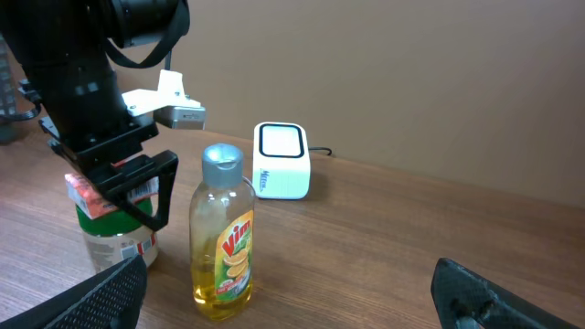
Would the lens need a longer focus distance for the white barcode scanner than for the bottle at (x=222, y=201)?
yes
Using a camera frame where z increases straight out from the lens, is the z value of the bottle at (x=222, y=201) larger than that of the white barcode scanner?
no
